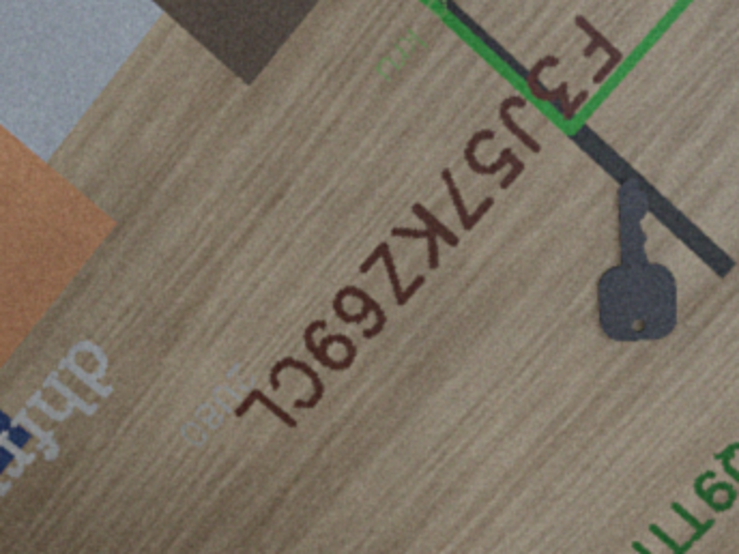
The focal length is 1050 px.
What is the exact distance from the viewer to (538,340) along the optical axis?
0.32 m

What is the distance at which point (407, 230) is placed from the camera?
32.0 centimetres

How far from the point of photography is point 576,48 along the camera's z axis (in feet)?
1.00

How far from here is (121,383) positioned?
33.7 centimetres

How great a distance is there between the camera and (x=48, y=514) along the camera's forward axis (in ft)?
1.14

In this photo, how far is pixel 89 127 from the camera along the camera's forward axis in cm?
32.8

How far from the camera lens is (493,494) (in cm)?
32.7

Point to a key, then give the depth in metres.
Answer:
(636, 280), 0.309 metres
